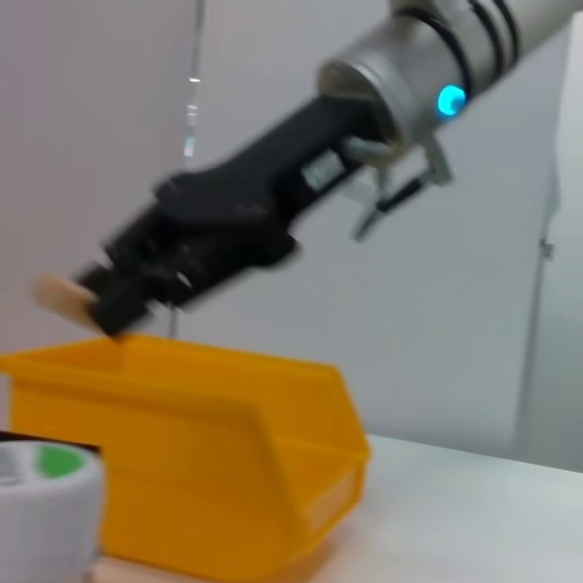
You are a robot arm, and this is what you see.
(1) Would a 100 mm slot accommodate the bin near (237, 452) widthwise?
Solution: No.
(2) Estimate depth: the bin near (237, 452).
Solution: About 473 mm.
